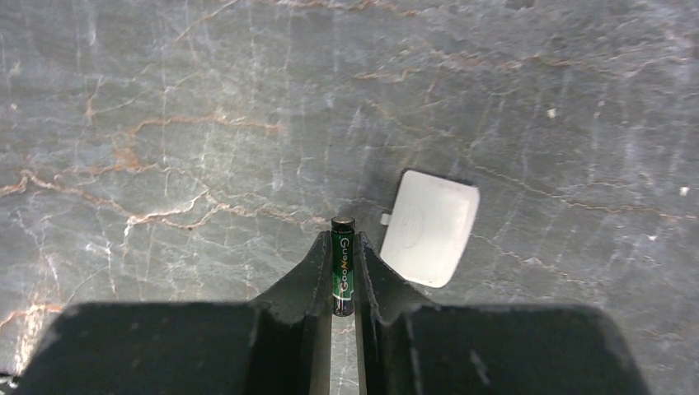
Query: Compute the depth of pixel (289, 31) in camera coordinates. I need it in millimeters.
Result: 139 mm
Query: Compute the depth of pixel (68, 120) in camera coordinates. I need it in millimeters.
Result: 149 mm
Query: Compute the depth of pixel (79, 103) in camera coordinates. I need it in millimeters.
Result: 147 mm
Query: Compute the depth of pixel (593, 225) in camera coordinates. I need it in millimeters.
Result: 161 mm
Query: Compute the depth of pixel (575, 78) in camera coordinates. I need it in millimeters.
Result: 144 mm
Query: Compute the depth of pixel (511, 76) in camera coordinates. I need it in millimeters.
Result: 144 mm
